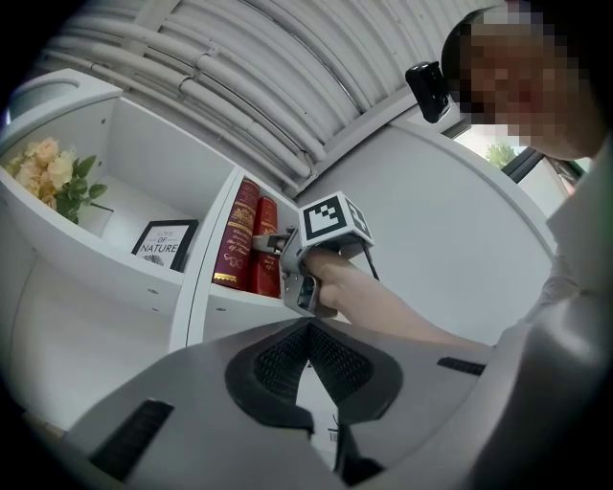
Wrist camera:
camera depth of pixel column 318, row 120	102 centimetres.
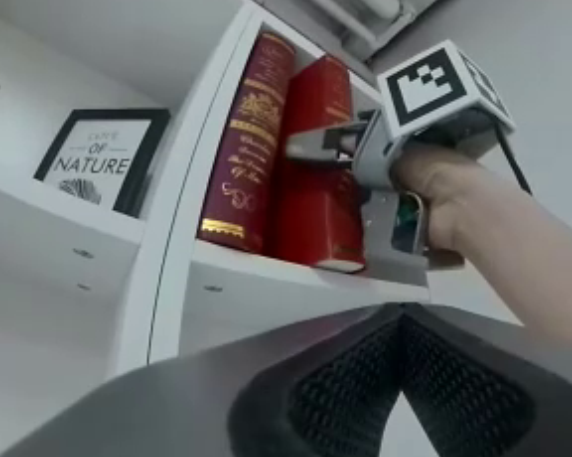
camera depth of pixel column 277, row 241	27 centimetres.
